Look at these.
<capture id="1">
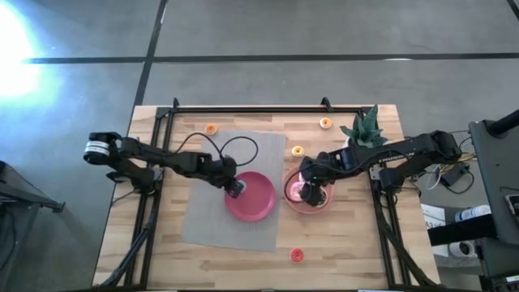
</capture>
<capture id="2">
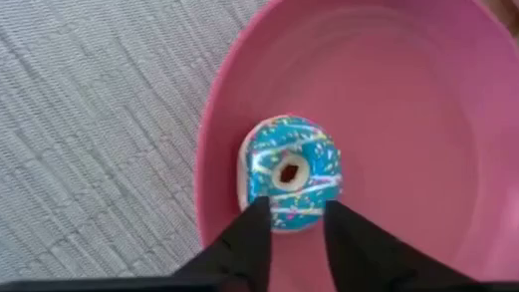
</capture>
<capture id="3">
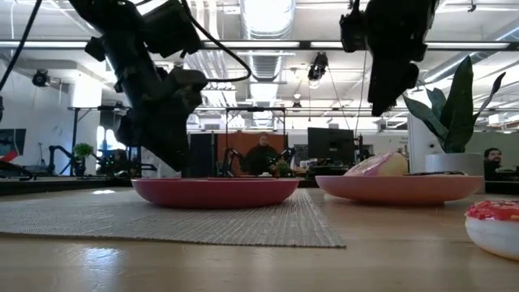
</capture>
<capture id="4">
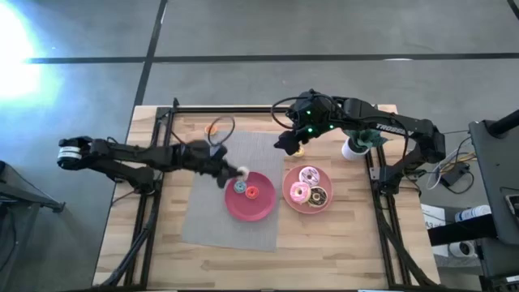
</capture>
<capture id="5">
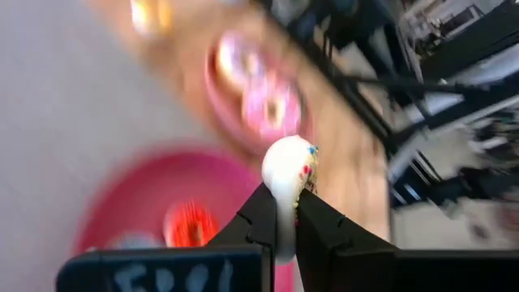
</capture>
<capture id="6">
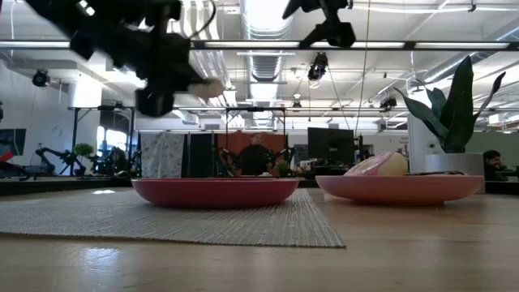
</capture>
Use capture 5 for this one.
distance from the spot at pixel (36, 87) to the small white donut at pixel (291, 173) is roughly 24 cm
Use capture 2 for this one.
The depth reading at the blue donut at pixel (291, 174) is 14 cm.
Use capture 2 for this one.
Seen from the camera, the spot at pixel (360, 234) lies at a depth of 8 cm.
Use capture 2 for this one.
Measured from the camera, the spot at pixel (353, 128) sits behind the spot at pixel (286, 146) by 3 cm.
